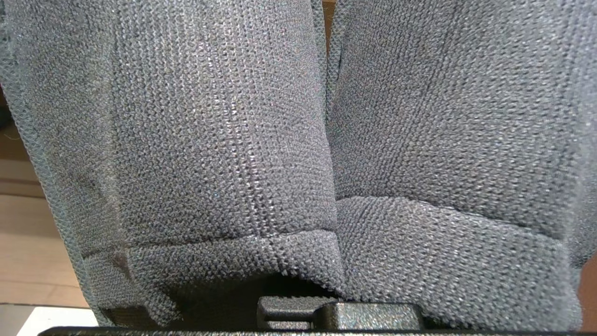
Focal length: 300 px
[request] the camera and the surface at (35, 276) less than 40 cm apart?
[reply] no
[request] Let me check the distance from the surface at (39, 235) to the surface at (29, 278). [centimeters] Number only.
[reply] 13.0
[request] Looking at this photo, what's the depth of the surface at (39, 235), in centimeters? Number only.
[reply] 80.7
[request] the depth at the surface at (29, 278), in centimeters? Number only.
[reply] 72.3
